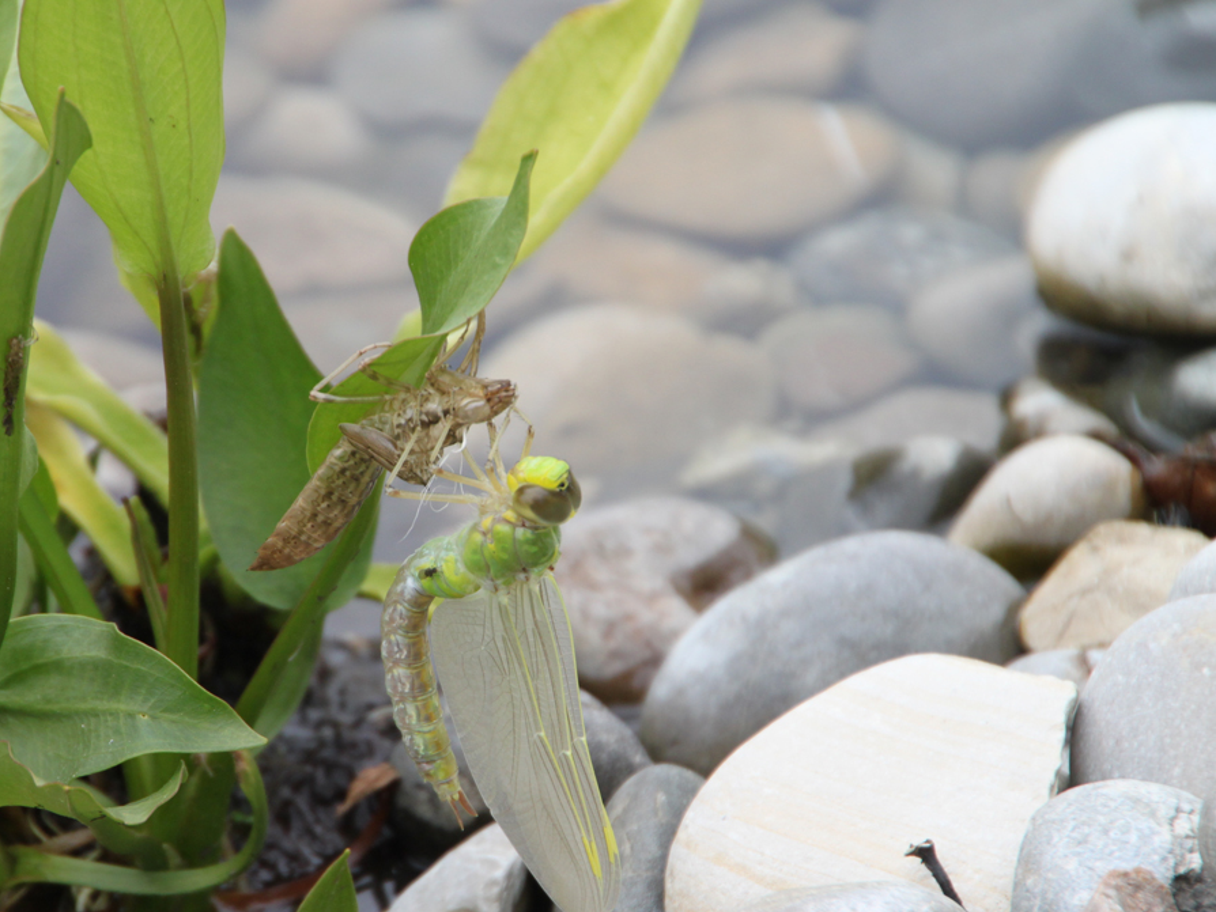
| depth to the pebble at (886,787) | 26.3 cm |
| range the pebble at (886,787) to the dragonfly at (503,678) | 6.8 cm |
